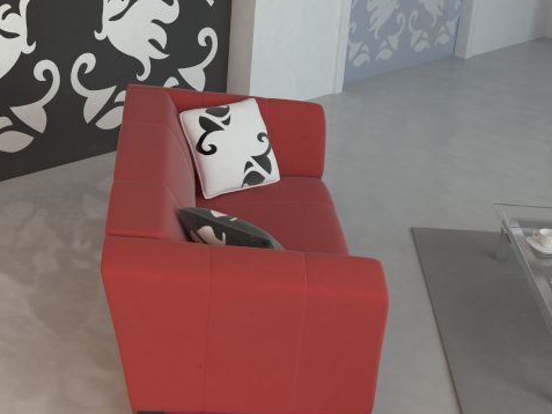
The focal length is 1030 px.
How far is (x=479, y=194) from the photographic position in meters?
5.64

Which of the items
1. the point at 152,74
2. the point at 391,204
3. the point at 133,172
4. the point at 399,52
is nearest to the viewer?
the point at 133,172

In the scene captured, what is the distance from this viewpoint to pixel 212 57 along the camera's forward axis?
6087mm

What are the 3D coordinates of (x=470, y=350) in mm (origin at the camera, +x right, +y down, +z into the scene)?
(774, 572, 4196)

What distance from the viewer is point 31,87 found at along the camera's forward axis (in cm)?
524

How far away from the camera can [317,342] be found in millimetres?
3381

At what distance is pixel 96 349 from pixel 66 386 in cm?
26

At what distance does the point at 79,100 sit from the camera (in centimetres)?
549

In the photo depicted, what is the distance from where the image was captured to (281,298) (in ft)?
10.7

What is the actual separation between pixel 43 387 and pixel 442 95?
4.20 m

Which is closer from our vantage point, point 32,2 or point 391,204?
point 32,2

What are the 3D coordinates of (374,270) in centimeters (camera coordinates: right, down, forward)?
(32, 20, 335)

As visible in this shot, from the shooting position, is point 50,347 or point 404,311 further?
point 404,311

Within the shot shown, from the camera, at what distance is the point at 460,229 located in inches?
206

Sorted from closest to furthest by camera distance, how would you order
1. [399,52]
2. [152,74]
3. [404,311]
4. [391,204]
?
[404,311], [391,204], [152,74], [399,52]

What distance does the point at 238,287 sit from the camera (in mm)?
3228

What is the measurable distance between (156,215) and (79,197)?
1880 mm

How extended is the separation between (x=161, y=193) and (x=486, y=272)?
186 cm

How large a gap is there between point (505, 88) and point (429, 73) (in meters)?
0.56

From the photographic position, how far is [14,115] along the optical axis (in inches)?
206

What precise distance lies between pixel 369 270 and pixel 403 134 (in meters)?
3.16

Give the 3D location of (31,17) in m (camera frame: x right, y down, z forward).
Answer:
(-1.23, -0.95, 5.08)

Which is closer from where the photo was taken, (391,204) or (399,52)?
(391,204)
